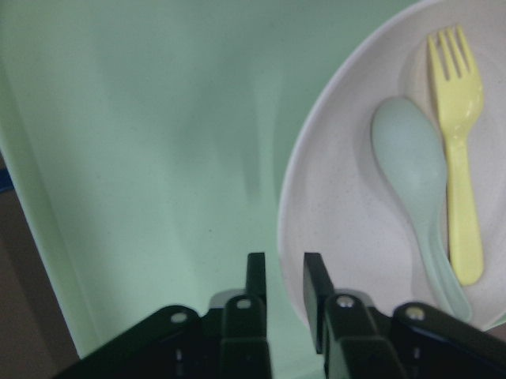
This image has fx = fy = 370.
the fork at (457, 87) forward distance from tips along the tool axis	2.1 in
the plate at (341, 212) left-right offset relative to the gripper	right 1.4 in
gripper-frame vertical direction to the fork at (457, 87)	up
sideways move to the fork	right 3.6 in
